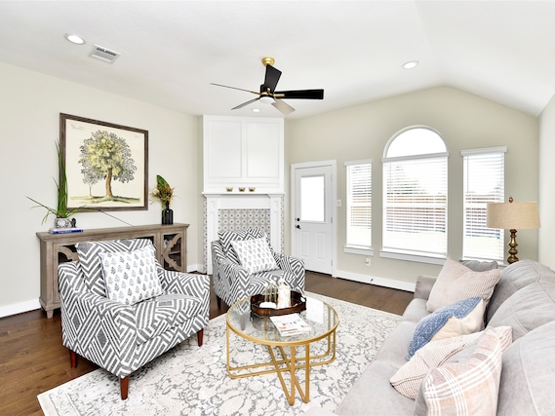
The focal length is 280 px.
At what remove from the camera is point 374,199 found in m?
4.47

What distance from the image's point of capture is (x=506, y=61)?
2439mm

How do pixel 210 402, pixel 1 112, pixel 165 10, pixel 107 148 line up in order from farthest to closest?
pixel 107 148 > pixel 1 112 > pixel 165 10 > pixel 210 402

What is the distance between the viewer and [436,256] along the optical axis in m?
3.95

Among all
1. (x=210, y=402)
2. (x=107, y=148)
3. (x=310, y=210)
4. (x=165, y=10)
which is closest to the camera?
(x=210, y=402)

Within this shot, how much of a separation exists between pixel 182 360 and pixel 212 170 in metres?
3.37

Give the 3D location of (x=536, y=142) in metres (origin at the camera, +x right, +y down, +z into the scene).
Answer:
(2.96, -0.75, 3.27)

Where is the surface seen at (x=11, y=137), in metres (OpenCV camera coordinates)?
(-3.04, -0.80, 3.20)

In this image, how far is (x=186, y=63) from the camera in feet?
10.3

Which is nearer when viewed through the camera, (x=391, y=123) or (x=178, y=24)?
(x=178, y=24)

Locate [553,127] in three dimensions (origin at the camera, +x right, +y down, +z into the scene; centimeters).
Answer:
(250, -73, 260)

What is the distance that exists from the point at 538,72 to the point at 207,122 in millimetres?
4323

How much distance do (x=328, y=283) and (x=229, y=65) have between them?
3.41 metres

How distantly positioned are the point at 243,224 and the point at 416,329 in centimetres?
386

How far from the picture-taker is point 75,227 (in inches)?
144

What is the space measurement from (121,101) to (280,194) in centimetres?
289

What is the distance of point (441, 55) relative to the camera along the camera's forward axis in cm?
293

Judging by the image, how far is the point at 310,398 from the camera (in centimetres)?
185

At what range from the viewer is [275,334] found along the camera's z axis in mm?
1932

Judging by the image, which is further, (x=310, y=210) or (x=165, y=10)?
(x=310, y=210)

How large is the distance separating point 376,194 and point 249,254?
2.30m

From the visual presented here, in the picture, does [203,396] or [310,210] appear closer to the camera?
[203,396]

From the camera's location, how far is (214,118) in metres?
5.01
